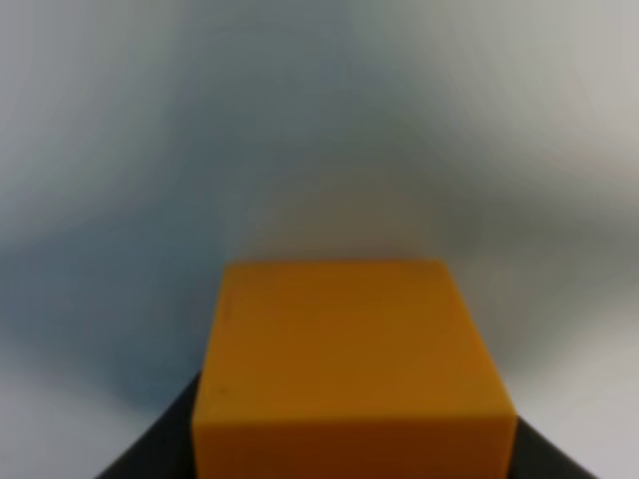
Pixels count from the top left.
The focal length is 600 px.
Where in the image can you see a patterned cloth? Not visible.
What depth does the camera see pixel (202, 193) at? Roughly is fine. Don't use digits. Ten centimetres.
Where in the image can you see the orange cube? (349, 370)
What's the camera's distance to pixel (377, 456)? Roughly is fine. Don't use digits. Eight centimetres.
